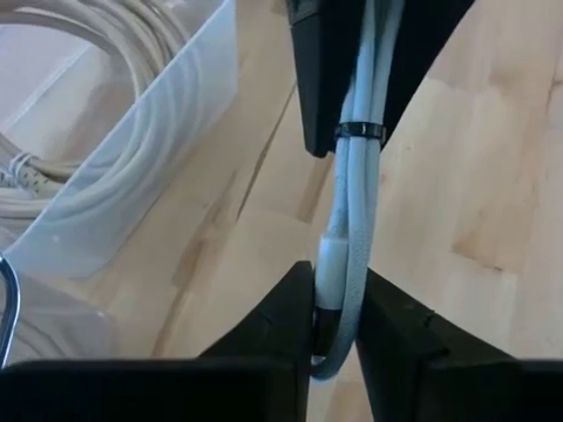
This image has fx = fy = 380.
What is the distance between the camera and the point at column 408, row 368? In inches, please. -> 2.4
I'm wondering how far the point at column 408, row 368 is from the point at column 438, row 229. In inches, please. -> 7.6
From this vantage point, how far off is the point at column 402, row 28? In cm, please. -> 9.1
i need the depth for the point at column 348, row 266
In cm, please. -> 8.7
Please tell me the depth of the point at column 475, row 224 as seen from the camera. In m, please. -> 0.238
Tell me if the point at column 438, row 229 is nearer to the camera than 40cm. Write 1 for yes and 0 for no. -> 1
